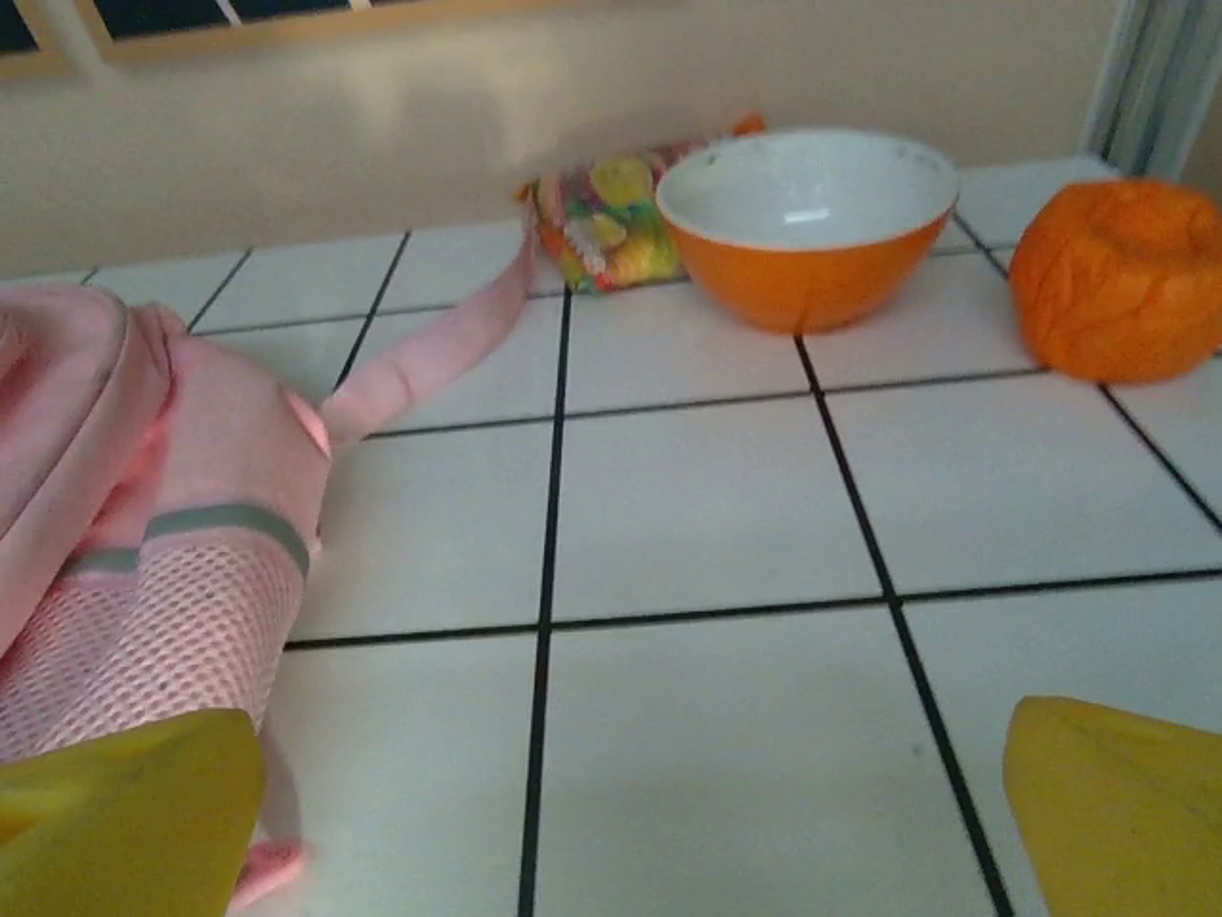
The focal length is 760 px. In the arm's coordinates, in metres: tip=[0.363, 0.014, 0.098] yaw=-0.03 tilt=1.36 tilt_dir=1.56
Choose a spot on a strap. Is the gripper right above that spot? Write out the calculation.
Strap: at (430, 354)
Going straight down, the gripper lands: below the picture
Error right in the picture ≈ -0.086 m
Error up in the picture ≈ 0.229 m
Picture right, in the arm's axes = (cos(yaw), sin(yaw)) = (cos(-0.03), sin(-0.03)) = (1.000, -0.030)
Picture up, in the arm's axes = (-sin(yaw), cos(yaw)) = (0.030, 1.000)
Move = error right * picture right + error up * picture up = -0.086 * (1.000, -0.030) + 0.229 * (0.030, 1.000) = (-0.079, 0.232) m
New position = tip + move = (0.363, 0.014) + (-0.079, 0.232) = (0.284, 0.246) m
Length of the move = sqrt((-0.079)^2 + 0.232^2) = 0.245 m
Lined up (within 0.02 m)? 0.245 >= 0.02, so no
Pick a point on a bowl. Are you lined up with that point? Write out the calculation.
Bowl: at (806, 220)
Going straight down, the gripper lands: below the picture
Error right in the picture ≈ 0.082 m
Error up in the picture ≈ 0.280 m
Picture right, in the arm's axes = (cos(yaw), sin(yaw)) = (cos(-0.03), sin(-0.03)) = (1.000, -0.030)
Picture up, in the arm's axes = (-sin(yaw), cos(yaw)) = (0.030, 1.000)
Move = error right * picture right + error up * picture up = 0.082 * (1.000, -0.030) + 0.280 * (0.030, 1.000) = (0.090, 0.278) m
New position = tip + move = (0.363, 0.014) + (0.090, 0.278) = (0.453, 0.292) m
Length of the move = sqrt(0.090^2 + 0.278^2) = 0.292 m
Lined up (within 0.02 m)? 0.292 >= 0.02, so no
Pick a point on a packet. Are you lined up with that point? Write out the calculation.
Packet: at (611, 207)
Going straight down, the gripper lands: below the picture
Error right in the picture ≈ -0.006 m
Error up in the picture ≈ 0.317 m
Picture right, in the arm's axes = (cos(yaw), sin(yaw)) = (cos(-0.03), sin(-0.03)) = (1.000, -0.030)
Picture up, in the arm's axes = (-sin(yaw), cos(yaw)) = (0.030, 1.000)
Move = error right * picture right + error up * picture up = -0.006 * (1.000, -0.030) + 0.317 * (0.030, 1.000) = (0.004, 0.317) m
New position = tip + move = (0.363, 0.014) + (0.004, 0.317) = (0.367, 0.331) m
Length of the move = sqrt(0.004^2 + 0.317^2) = 0.317 m
Lined up (within 0.02 m)? 0.317 >= 0.02, so no
